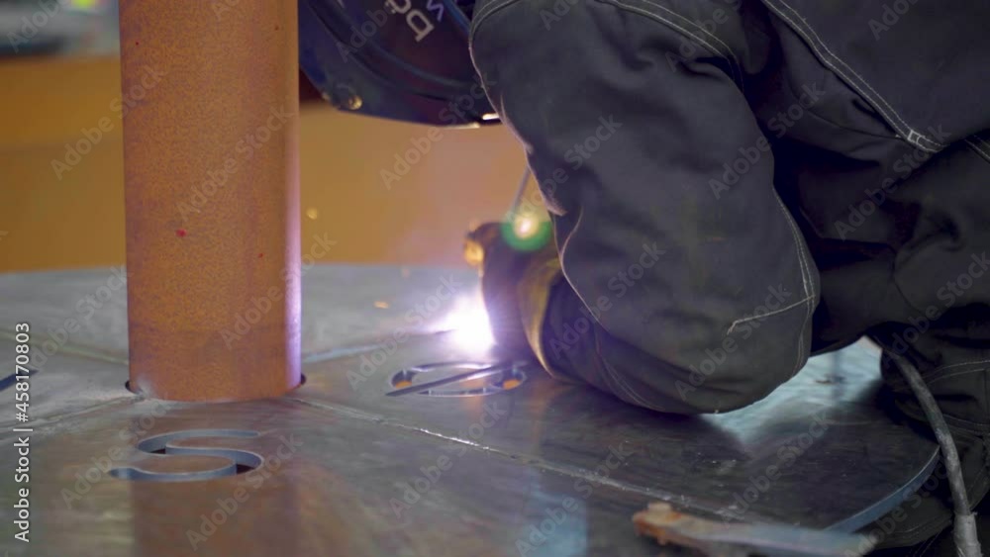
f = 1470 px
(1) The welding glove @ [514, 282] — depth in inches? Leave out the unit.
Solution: 47.7
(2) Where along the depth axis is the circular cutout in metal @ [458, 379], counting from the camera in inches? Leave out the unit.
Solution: 46.1
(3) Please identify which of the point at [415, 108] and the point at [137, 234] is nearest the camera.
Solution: point at [137, 234]
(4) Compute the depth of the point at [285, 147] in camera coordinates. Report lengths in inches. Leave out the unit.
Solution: 42.1
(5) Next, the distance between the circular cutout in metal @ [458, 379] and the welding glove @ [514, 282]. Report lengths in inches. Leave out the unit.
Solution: 3.9
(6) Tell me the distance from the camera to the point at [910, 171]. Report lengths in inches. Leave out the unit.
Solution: 37.4
